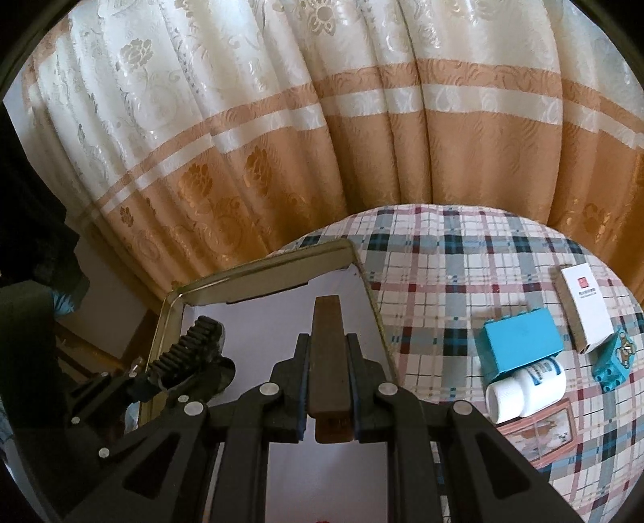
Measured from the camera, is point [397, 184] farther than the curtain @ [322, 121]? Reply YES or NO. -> YES
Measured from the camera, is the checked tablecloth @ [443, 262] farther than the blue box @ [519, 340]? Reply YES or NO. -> YES
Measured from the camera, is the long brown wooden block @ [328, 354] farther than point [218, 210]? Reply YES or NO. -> NO
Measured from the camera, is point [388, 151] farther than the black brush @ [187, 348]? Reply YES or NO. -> YES
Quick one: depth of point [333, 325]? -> 11.9 cm
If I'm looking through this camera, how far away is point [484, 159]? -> 24.2 cm
